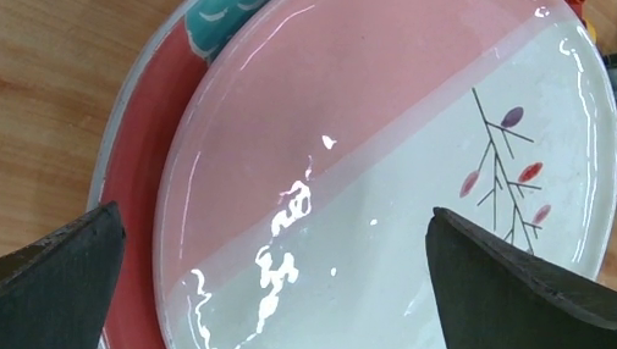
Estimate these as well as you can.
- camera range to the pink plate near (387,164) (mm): 196
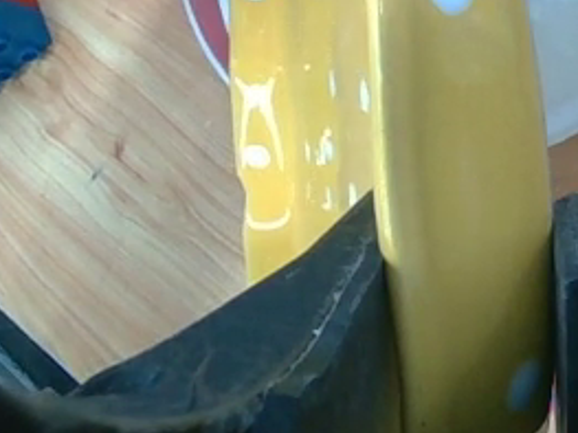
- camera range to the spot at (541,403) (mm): 129
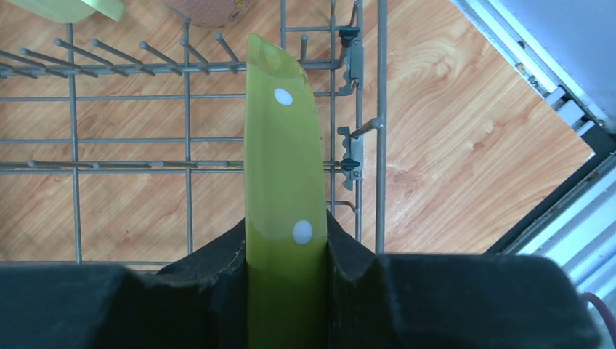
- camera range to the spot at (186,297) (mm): 48
